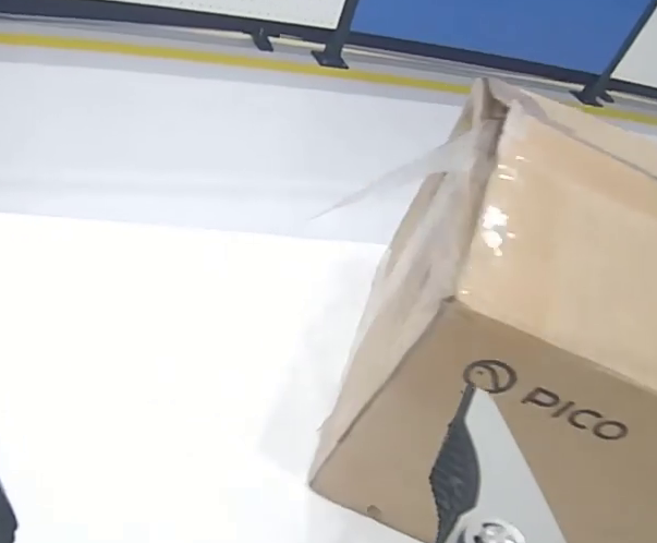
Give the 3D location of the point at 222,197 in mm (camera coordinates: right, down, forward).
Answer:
(-304, -218, 1553)

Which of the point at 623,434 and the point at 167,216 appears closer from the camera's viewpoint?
the point at 623,434

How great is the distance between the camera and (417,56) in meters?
2.682

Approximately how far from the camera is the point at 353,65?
251.4 centimetres

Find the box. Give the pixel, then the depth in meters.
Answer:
[637, 358], 0.203 meters

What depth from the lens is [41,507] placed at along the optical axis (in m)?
0.234

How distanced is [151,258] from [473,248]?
0.852ft

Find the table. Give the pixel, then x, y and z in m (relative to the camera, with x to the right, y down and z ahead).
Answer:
[41,278], at (-0.201, 0.001, 0.343)

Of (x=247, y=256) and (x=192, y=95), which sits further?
(x=192, y=95)

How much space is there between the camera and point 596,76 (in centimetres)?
302.1

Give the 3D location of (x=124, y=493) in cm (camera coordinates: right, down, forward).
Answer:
(-10.8, 12.0, 25.7)

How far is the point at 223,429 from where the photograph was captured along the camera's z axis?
30.9 centimetres

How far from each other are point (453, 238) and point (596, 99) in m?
3.251

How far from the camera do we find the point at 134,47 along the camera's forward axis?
2.028 metres

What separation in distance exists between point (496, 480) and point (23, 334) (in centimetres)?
30.7

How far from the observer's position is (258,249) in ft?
1.446

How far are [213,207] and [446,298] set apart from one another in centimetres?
137.7

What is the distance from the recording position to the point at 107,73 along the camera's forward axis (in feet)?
6.015

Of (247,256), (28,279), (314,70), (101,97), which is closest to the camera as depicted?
(28,279)
